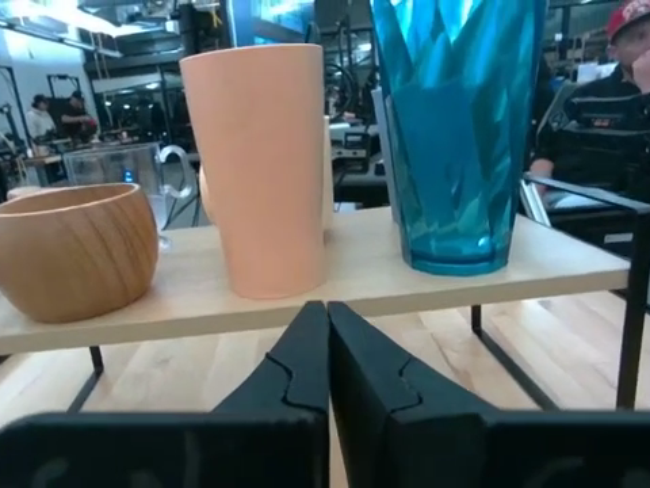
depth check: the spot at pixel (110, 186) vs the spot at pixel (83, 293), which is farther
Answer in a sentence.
It would be the spot at pixel (110, 186).
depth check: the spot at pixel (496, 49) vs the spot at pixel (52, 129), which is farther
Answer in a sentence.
It would be the spot at pixel (52, 129).
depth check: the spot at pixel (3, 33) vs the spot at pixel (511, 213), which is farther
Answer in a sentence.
It would be the spot at pixel (3, 33).
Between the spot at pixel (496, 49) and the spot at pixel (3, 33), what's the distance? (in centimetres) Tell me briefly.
Looks like 494.8 centimeters.
